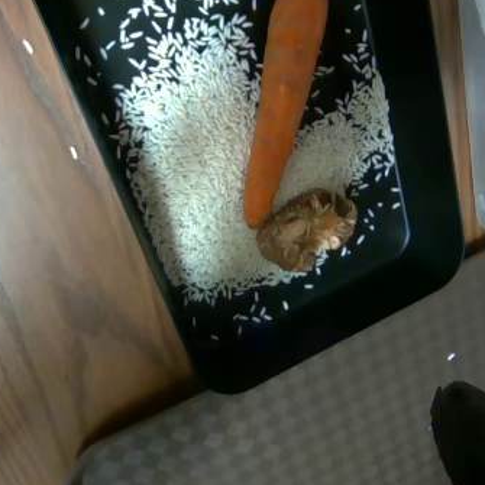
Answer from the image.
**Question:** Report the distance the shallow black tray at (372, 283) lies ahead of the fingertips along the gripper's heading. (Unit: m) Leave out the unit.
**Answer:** 0.210

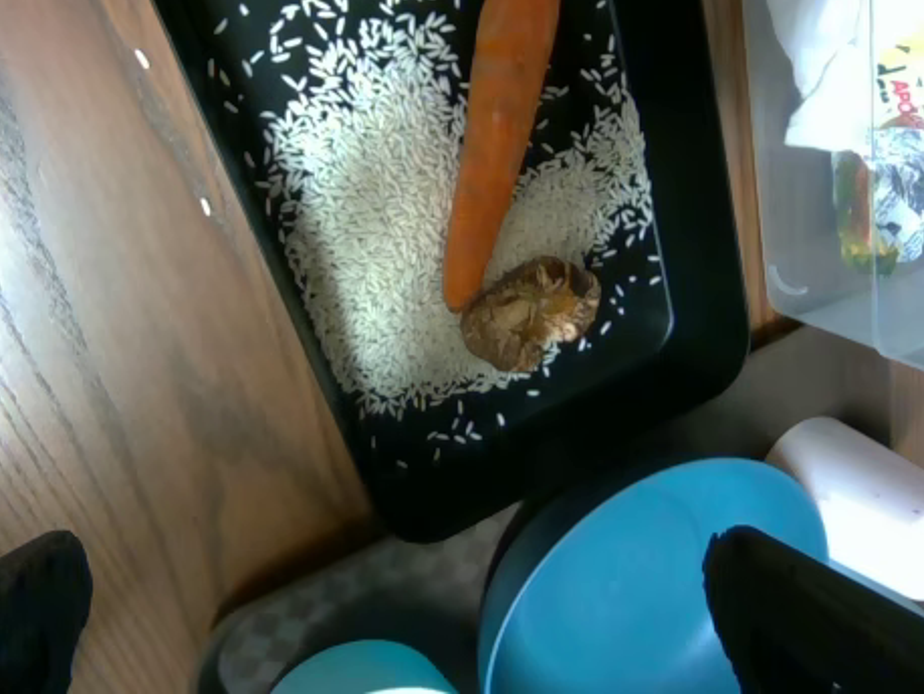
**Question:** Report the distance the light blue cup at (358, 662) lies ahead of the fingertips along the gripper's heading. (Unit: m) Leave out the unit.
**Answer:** 0.133

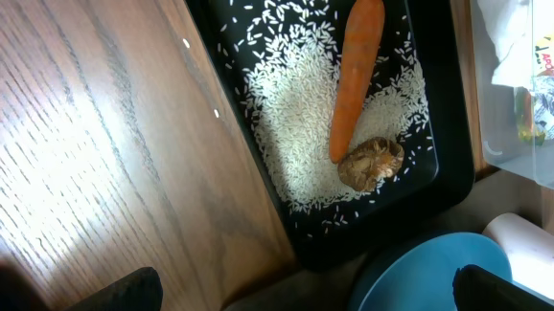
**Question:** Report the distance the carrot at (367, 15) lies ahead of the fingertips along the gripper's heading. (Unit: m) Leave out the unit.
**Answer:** 0.192

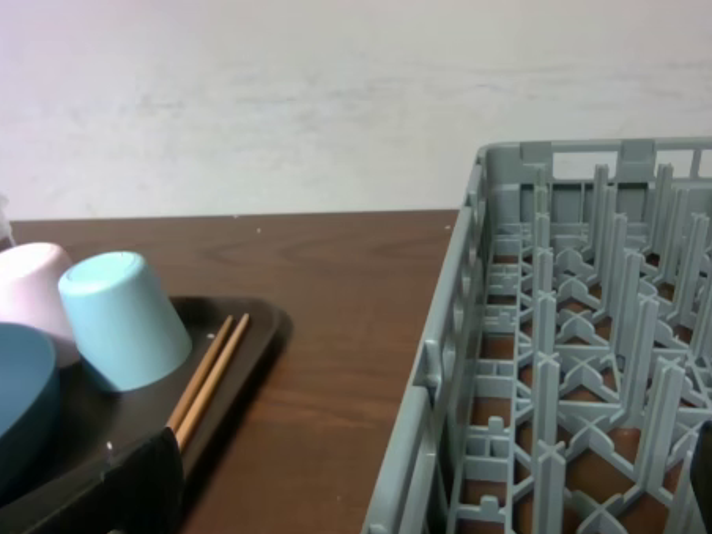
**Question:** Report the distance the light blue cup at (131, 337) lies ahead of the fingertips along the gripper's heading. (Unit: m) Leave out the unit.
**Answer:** 0.235

